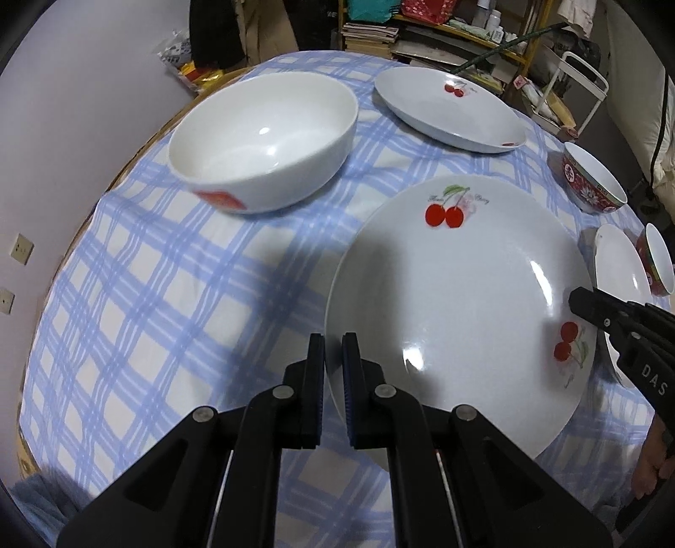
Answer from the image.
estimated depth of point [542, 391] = 0.129 meters
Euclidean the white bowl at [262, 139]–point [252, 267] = 0.123 meters
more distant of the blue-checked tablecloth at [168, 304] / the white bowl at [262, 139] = the white bowl
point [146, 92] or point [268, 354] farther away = point [146, 92]
